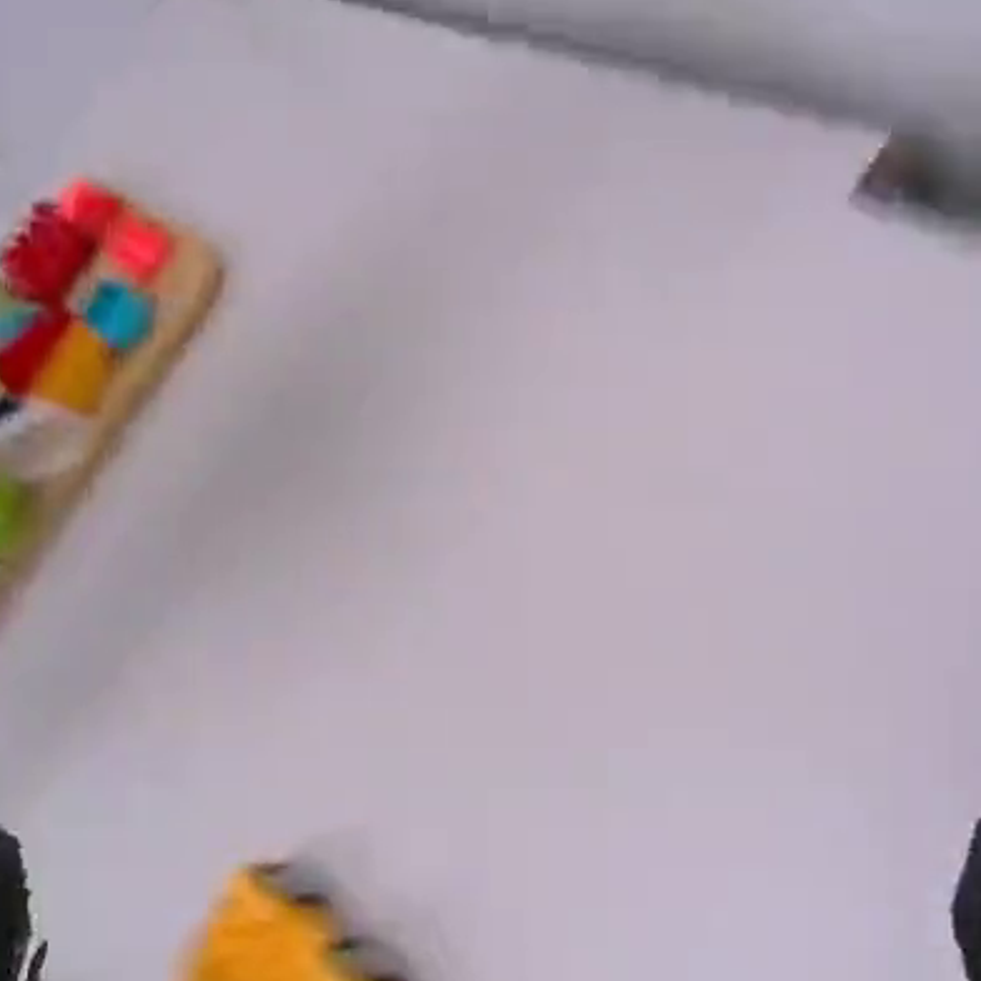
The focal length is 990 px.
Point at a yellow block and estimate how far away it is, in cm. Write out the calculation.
Position in the image: (73, 381)
Edges: (59, 404), (99, 338)
Size in pixels = √((99 − 59)² + (404 − 338)²) = 77 px
True size ≈ 4.8 cm
Distance = focal length × true size ÷ size in pixels = 990 × 4.8 ÷ 77 = 61.7 cm
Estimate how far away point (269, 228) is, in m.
0.60
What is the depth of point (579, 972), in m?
0.32
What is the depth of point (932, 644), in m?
0.29
